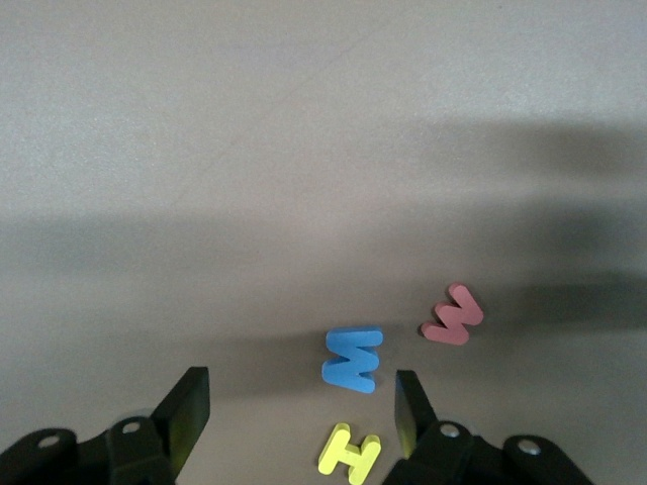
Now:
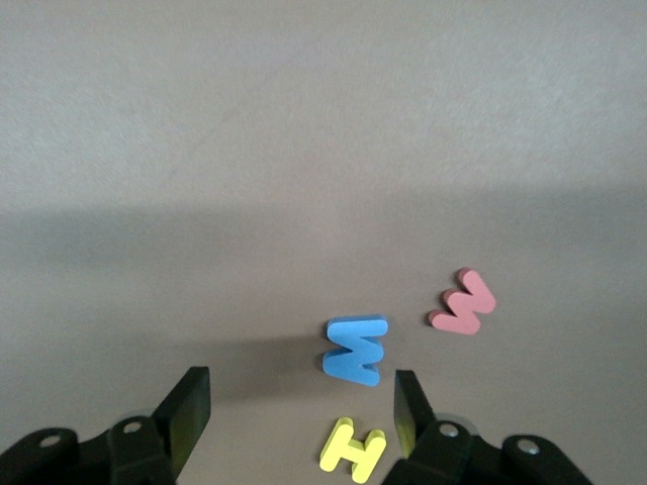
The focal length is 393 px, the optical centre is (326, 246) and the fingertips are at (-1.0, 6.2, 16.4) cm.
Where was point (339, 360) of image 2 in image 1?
[337, 369]
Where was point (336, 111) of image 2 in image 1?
[336, 138]
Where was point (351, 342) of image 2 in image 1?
[348, 351]
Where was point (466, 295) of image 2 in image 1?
[456, 308]
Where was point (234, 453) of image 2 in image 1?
[236, 456]
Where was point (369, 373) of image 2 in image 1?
[365, 381]
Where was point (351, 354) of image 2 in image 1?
[348, 362]
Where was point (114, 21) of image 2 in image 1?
[131, 54]
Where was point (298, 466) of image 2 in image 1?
[297, 469]
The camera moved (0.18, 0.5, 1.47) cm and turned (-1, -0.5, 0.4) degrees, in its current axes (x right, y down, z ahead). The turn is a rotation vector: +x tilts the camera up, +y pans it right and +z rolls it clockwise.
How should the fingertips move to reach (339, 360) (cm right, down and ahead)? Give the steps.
Same point in image 1: (337, 369)
Lens distortion: small
With the camera's turn undone = (337, 369) rotated by (1, 0.5, -0.4) degrees = (341, 361)
Shift in x = 341 - 339 = 2 px, too small to triangulate
Depth: about 20.9 cm
Right of the camera = (x - centre x) * depth / focal length = (339 - 326) * 20.9 / 393 = 0.7 cm
Down from the camera = (y - centre y) * depth / focal length = (360 - 246) * 20.9 / 393 = 6.1 cm
Offset = (right, down, depth) - fingertips = (0.7, 6.1, 20.9) - (-1.0, 6.2, 16.4) = (1.7, -0.1, 4.5) cm
Between the fingers? no
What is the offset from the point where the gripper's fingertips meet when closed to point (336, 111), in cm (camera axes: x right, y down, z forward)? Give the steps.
Same point in image 1: (336, 138)
Lens distortion: small
With the camera's turn undone = (336, 138) rotated by (1, 0.5, -0.4) degrees = (339, 130)
Shift in y = 130 - 111 = 19 px
Pixels from centre = 130 - 246 = -116 px
Depth = (focal length * move down - pixels from centre * move ahead) / shift = (393 * 0.5 - (-116) * 1.47) / 19 = (196.5 - (-170.52)) / 19 = 367.02 / 19 = 19.3 cm
Right of the camera = (x - centre x) * depth / focal length = (336 - 326) * 19.3 / 393 = 0.5 cm
Down from the camera = (y - centre y) * depth / focal length = (111 - 246) * 19.3 / 393 = -6.6 cm
Offset = (right, down, depth) - fingertips = (0.5, -6.6, 19.3) - (-1.0, 6.2, 16.4) = (1.5, -12.8, 2.9) cm
Between the fingers? no
